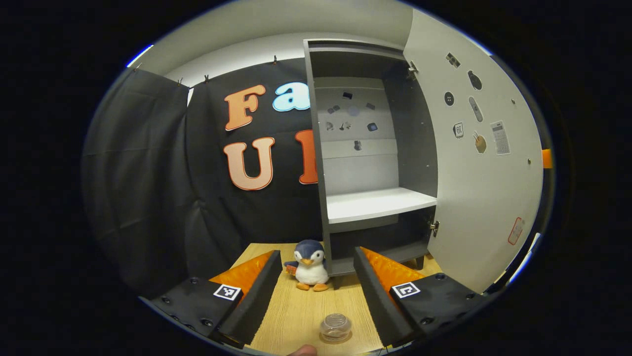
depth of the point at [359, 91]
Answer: ~0.626 m.
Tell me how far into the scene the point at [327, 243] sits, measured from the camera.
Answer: ~0.391 m.
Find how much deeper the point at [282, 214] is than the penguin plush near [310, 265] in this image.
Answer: ~0.402 m.
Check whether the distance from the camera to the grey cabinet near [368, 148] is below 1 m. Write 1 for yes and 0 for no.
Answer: 1
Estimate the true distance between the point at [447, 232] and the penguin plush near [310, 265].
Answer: ~0.455 m.
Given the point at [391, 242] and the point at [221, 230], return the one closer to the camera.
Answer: The point at [391, 242].
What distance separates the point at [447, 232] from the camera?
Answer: ~0.324 m.
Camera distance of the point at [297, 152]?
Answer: ~0.829 m.
